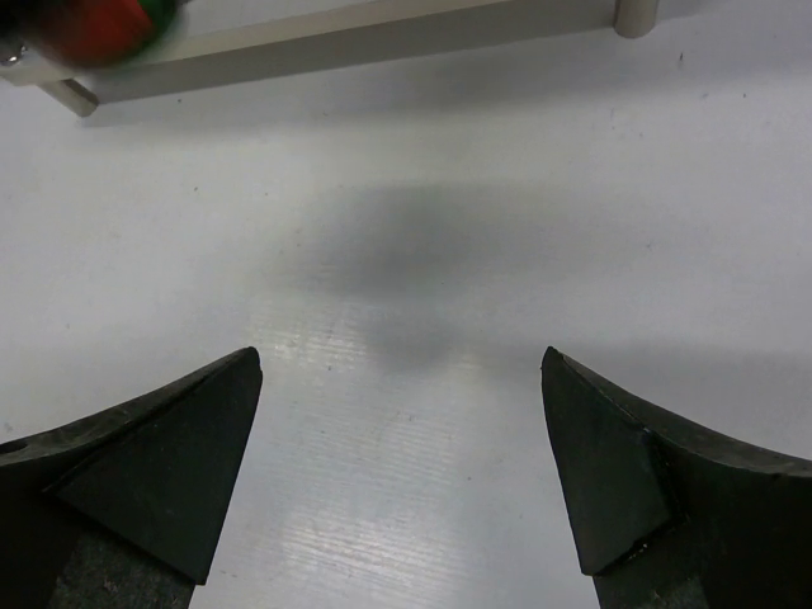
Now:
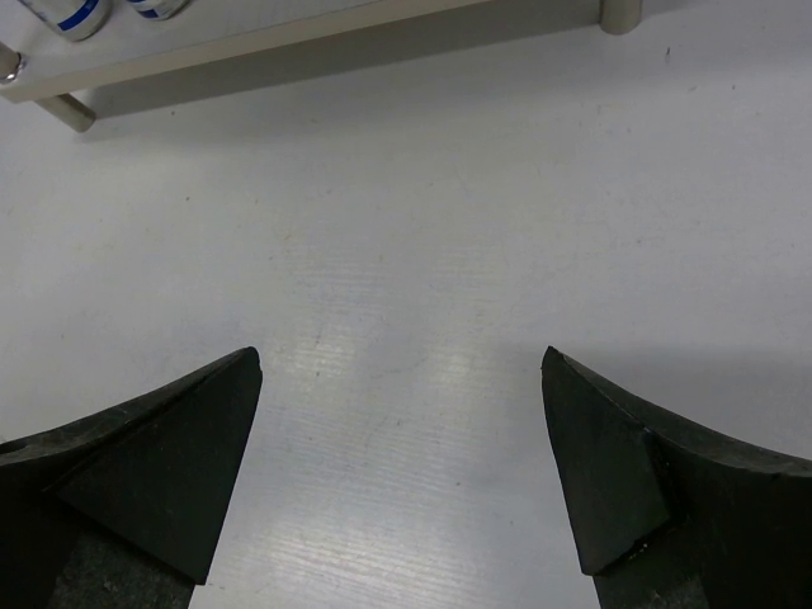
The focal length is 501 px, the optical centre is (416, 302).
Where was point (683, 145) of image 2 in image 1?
[694, 151]
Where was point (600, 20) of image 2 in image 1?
[615, 23]
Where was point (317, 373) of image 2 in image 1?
[329, 367]
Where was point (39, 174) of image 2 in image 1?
[41, 159]
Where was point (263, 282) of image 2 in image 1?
[273, 275]
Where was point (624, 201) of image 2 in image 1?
[635, 205]
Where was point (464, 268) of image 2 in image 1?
[477, 267]
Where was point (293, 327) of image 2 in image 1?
[305, 322]
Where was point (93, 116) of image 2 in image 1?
[96, 101]
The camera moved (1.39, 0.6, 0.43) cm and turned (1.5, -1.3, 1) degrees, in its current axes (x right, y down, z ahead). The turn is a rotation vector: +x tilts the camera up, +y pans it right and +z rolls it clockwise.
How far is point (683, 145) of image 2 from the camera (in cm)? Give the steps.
In image 1: (694, 151)
Lens distortion: small
With the camera's turn undone = (694, 151) rotated by (-1.5, 1.3, -1) degrees = (704, 158)
Shift in x = 704 - 683 = 21 px
Pixels from centre = 704 - 416 = 288 px
Depth = (focal length * move right - pixels from centre * move ahead) / shift = (501 * 1.39 - 288 * 0.43) / 21 = (696.39 - 123.84) / 21 = 572.55 / 21 = 27.3 cm
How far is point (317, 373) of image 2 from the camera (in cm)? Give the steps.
In image 1: (329, 367)
Lens distortion: small
With the camera's turn undone = (329, 367) rotated by (-1.5, 1.3, -1) degrees = (342, 382)
Shift in x = 342 - 317 = 25 px
Pixels from centre = 342 - 416 = -74 px
Depth = (focal length * move right - pixels from centre * move ahead) / shift = (501 * 1.39 - (-74) * 0.43) / 25 = (696.39 - (-31.82)) / 25 = 728.21 / 25 = 29.1 cm
